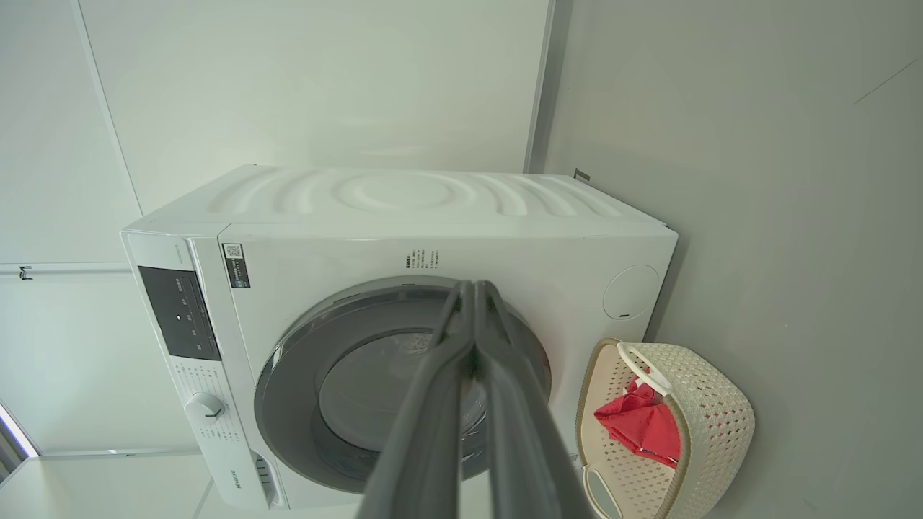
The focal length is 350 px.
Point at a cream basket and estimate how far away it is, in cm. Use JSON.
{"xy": [710, 425], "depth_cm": 42.7}
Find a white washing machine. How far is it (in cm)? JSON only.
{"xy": [404, 209], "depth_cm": 56.6}
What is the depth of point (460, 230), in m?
0.51
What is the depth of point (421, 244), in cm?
48.6
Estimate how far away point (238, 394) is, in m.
0.54
